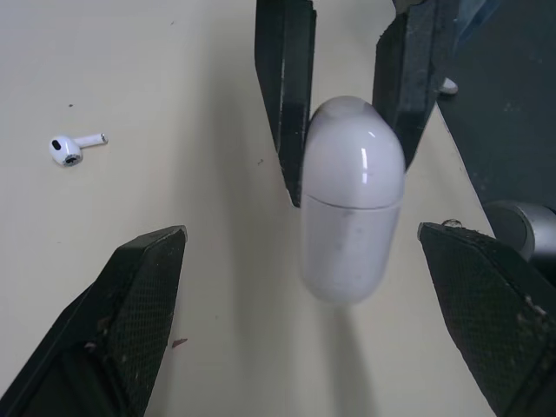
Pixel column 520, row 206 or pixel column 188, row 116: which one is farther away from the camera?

Pixel column 520, row 206.

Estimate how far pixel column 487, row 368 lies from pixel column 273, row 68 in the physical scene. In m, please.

0.081 meters.

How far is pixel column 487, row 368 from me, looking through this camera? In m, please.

0.068 meters.

